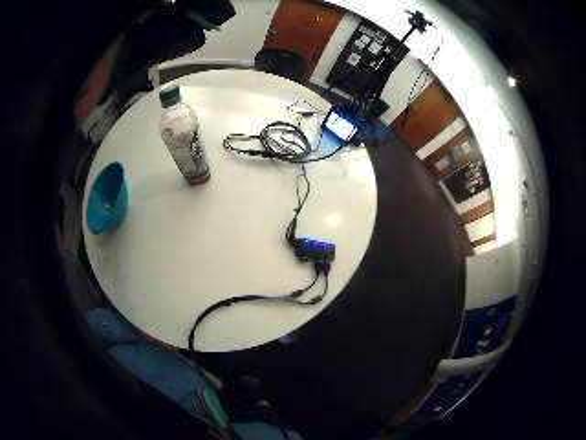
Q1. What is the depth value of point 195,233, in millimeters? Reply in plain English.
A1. Point 195,233 lies at roughly 236 millimeters from the camera.

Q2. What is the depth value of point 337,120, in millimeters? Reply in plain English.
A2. Point 337,120 lies at roughly 420 millimeters from the camera.

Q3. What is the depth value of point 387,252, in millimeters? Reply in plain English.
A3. Point 387,252 lies at roughly 1132 millimeters from the camera.

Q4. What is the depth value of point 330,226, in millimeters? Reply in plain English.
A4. Point 330,226 lies at roughly 328 millimeters from the camera.

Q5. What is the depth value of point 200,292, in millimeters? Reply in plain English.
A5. Point 200,292 lies at roughly 199 millimeters from the camera.

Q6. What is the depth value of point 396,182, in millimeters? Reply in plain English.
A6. Point 396,182 lies at roughly 1576 millimeters from the camera.

